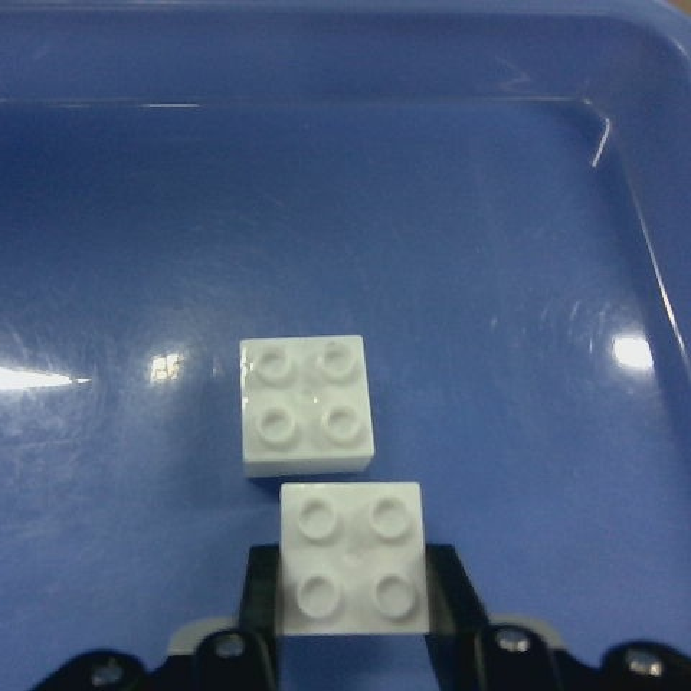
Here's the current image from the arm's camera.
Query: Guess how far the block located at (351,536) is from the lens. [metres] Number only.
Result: 0.146
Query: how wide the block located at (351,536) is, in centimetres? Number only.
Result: 3.1
